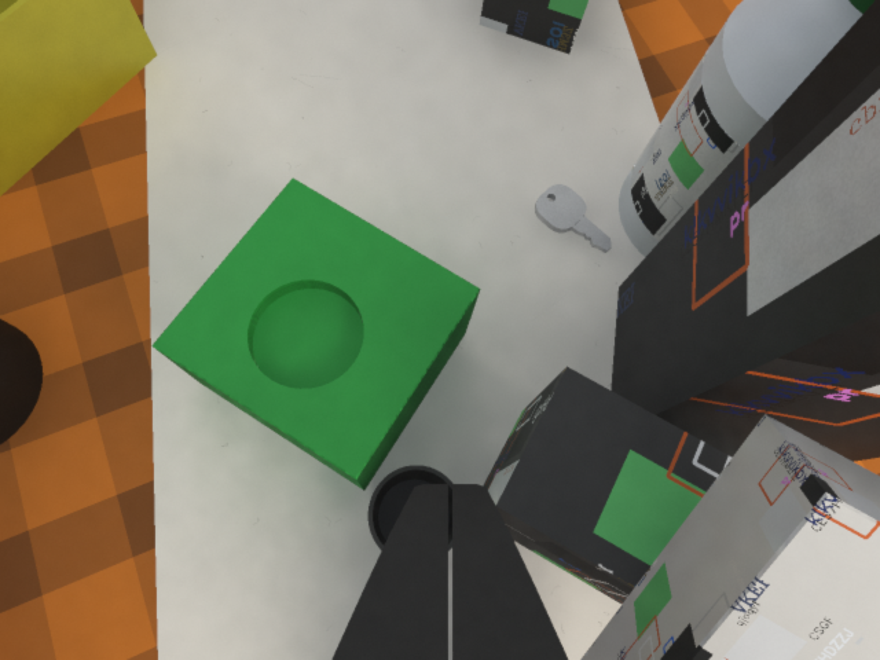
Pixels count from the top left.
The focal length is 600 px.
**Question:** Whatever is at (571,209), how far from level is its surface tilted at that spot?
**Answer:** 0°.

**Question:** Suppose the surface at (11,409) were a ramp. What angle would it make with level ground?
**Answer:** 90°.

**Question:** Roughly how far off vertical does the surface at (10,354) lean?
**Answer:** 0°.

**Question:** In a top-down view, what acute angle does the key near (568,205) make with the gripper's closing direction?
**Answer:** 44°.

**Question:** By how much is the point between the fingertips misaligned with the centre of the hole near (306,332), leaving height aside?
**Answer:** 6.6 centimeters.

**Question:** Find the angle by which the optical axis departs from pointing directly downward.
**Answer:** 19°.

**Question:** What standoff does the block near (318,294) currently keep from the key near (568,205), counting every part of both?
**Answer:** 6.3 centimeters.

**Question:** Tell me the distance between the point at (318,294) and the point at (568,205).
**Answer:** 12.3 centimeters.

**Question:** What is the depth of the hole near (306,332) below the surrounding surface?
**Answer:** 0.7 centimeters.

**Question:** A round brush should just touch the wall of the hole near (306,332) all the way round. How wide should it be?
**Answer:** 3.7 centimeters.

